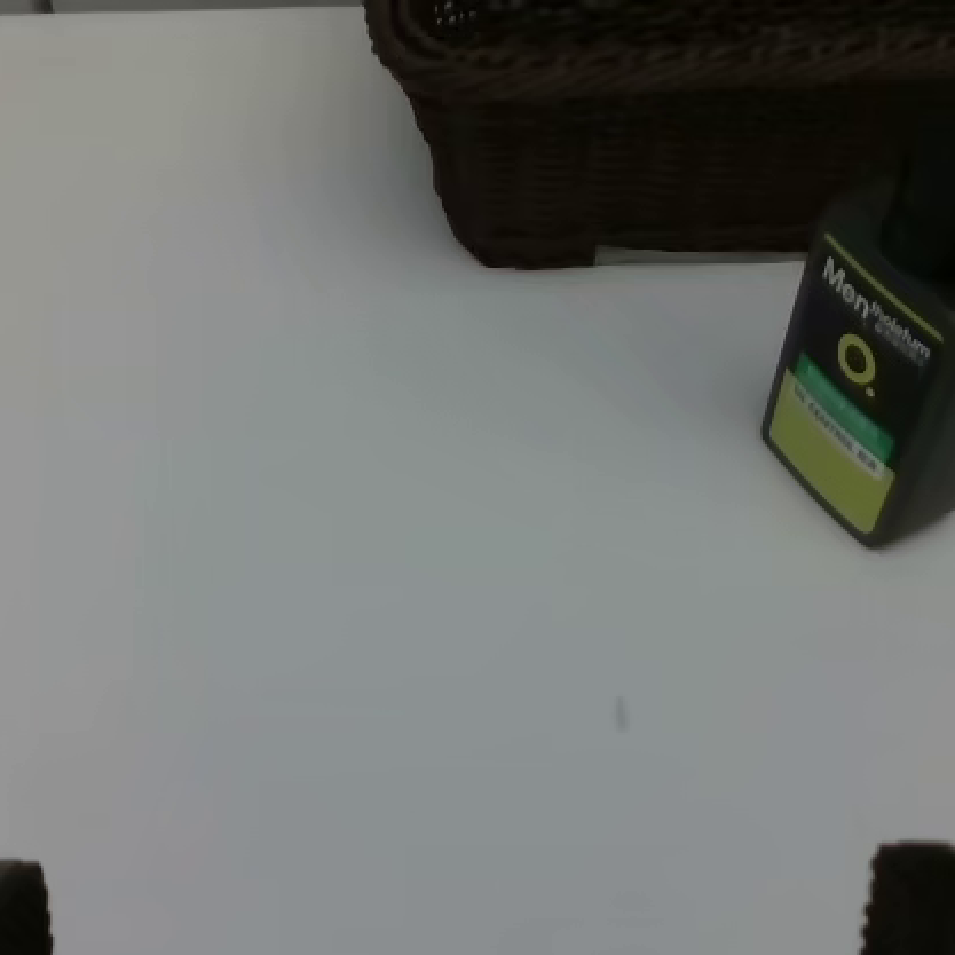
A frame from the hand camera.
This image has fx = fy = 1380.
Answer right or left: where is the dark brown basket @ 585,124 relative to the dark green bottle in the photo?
left

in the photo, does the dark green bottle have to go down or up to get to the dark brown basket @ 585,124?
up

